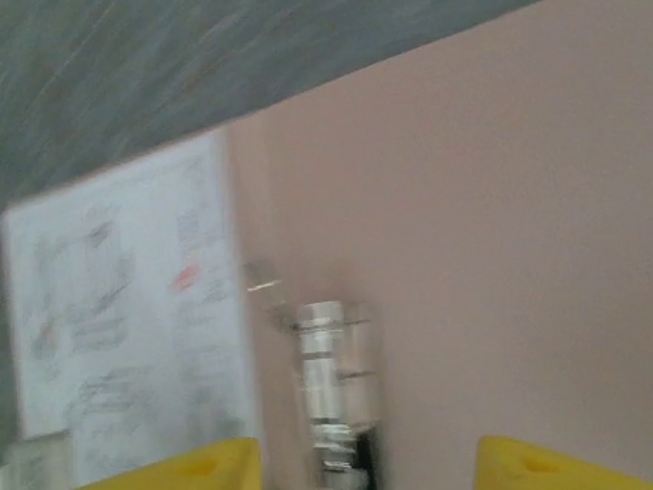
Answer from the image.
nearest to cam (the surface at 279,23|the surface at 412,309):
surface at 412,309
estimated depth of the surface at 600,356 (inches):
7.8
distant one of the clip @ 332,400, the surface at 82,466:
surface at 82,466
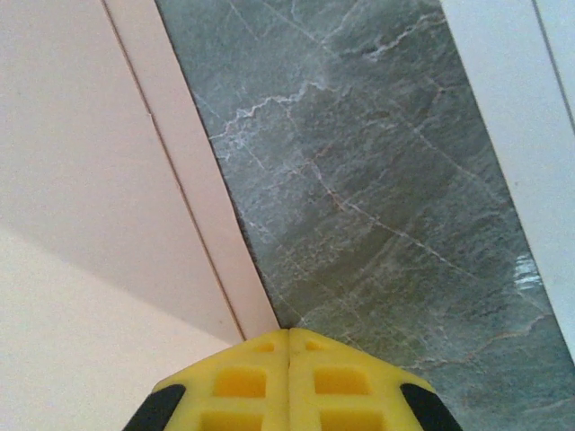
estimated depth of the folder @ 90,180 (inches):
3.5
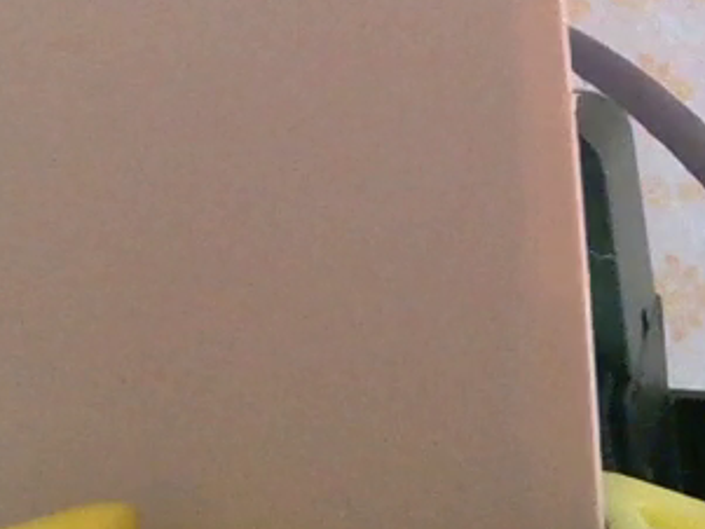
estimated depth of the surface at 635,392 (inches):
7.4
